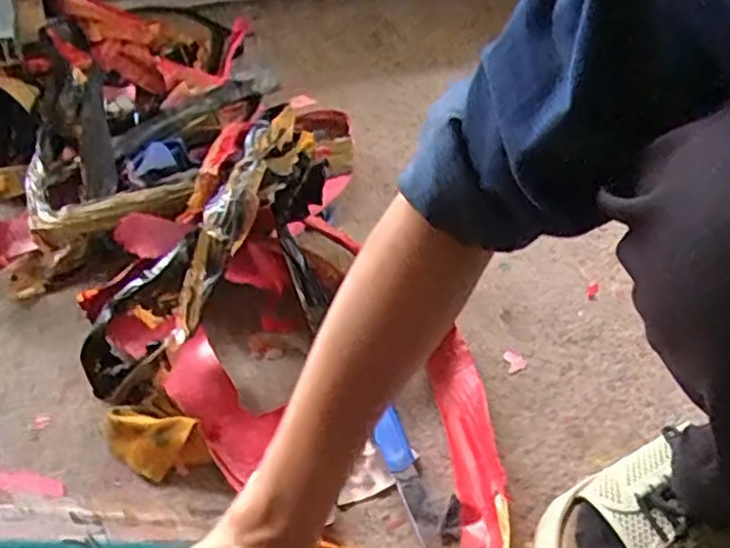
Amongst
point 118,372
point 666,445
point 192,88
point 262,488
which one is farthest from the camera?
point 192,88

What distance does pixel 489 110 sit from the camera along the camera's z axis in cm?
31.0

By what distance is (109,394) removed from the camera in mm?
532

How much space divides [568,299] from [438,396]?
17.5cm

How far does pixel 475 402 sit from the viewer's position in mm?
536

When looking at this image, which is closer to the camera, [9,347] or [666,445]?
[666,445]

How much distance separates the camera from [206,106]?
70.9cm

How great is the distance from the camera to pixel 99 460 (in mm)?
512

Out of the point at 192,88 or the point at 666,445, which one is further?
the point at 192,88

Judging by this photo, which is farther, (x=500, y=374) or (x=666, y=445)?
(x=500, y=374)

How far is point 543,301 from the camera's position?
2.085 ft

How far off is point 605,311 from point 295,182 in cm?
30.9

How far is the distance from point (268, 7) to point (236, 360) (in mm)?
637

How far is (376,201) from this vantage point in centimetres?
73.4

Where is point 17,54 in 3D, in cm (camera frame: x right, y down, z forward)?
(-35.4, -22.4, 72.1)

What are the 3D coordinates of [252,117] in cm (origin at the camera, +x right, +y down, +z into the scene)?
(-12.3, -17.3, 76.9)

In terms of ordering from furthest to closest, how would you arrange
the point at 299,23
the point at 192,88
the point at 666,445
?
the point at 299,23 > the point at 192,88 > the point at 666,445

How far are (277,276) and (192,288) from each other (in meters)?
0.098

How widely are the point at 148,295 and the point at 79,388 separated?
92mm

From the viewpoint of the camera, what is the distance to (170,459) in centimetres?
49.6

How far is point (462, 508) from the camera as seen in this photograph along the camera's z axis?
48.4 centimetres

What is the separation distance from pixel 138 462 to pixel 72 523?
133 mm

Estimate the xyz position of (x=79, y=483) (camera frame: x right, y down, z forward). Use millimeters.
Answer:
(-205, 151, 502)
